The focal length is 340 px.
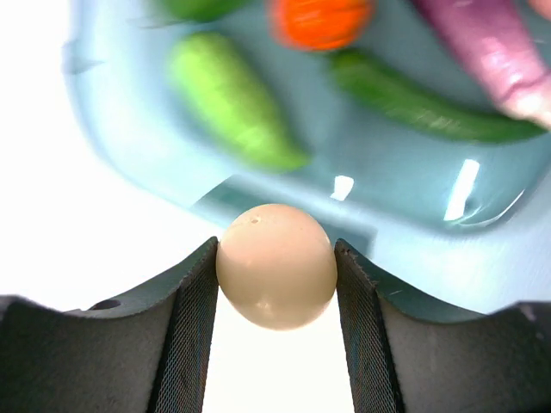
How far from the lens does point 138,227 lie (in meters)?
0.385

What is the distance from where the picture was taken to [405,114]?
231mm

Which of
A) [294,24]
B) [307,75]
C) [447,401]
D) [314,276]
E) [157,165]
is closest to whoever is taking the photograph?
[447,401]

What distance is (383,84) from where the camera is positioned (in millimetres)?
226

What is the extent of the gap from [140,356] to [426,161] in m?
0.237

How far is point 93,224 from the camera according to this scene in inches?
16.06

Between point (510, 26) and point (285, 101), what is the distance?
0.507 feet

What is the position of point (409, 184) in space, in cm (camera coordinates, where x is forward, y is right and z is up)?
(26.0, 9.9, 0.8)

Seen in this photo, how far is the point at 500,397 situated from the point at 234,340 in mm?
379

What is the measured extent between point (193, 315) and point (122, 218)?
33.3 centimetres

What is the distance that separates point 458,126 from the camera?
22.3cm

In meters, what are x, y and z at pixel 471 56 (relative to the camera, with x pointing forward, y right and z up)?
(0.215, 0.121, 0.089)

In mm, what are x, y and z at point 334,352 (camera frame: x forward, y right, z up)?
(341, 54, -163)

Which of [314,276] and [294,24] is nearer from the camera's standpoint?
[314,276]

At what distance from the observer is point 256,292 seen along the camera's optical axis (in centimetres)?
12.3

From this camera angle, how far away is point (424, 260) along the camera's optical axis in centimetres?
28.3

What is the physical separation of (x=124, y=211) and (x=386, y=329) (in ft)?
1.224

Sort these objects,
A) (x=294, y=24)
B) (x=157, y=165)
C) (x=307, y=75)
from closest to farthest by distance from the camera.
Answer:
(x=294, y=24) → (x=307, y=75) → (x=157, y=165)

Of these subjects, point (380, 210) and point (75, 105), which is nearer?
point (380, 210)

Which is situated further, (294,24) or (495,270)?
(495,270)

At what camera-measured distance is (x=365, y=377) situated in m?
0.093

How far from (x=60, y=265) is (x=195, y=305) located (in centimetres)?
44.7

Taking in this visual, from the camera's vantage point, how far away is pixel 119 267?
16.23 inches
